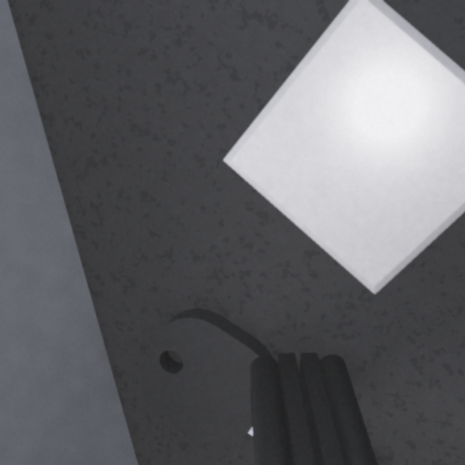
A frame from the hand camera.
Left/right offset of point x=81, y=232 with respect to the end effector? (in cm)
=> Maybe 3.3 centimetres to the left.
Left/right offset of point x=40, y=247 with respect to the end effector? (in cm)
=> Maybe 3.7 centimetres to the left.
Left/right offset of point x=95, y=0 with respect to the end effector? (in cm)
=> Maybe 2.8 centimetres to the left.
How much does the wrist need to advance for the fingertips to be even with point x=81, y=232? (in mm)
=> Approx. 16 millimetres.
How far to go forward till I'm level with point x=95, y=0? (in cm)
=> It's 2.0 centimetres.
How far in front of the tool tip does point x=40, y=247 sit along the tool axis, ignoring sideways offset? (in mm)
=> Approximately 8 millimetres.
